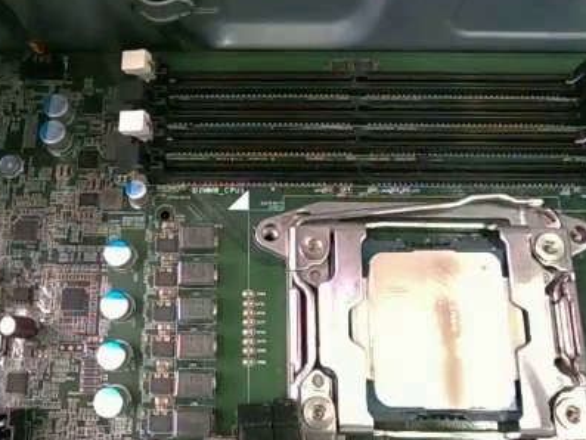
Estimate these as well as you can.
depth of the spot at [149, 183] (mm): 178
camera depth of the spot at [551, 104] (mm): 193
the cpu cover at [323, 313] distance to camera (mm): 169
